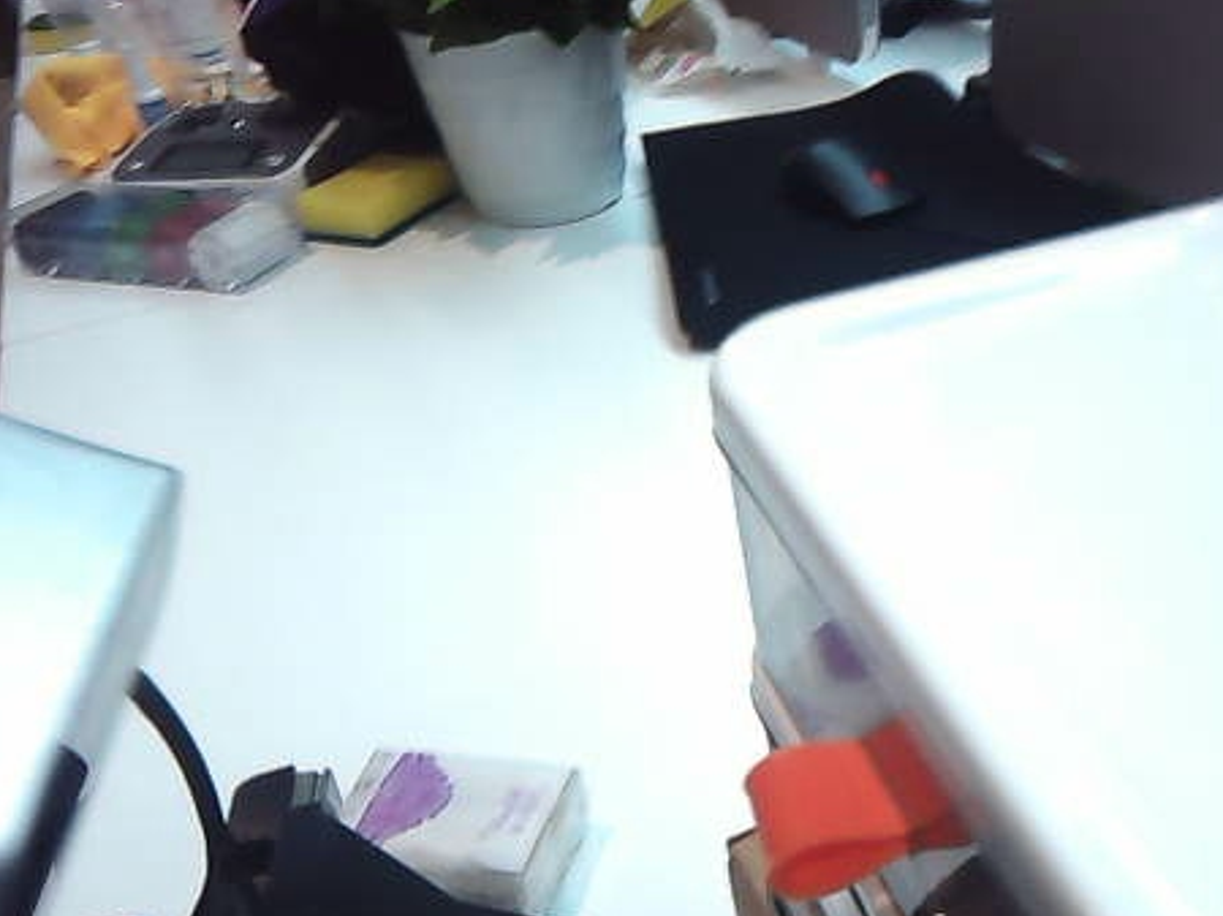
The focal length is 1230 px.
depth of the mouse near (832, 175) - 795 mm
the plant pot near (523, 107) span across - 127 mm
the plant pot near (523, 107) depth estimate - 822 mm
